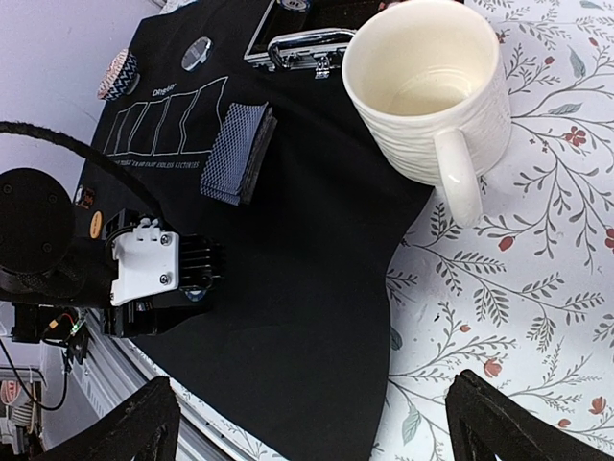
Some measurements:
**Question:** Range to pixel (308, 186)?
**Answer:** 26.4 cm

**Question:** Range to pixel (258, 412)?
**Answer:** 24.8 cm

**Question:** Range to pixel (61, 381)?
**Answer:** 50.4 cm

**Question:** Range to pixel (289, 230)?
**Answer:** 26.8 cm

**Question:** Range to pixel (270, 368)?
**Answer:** 25.2 cm

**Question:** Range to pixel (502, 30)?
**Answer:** 20.6 cm

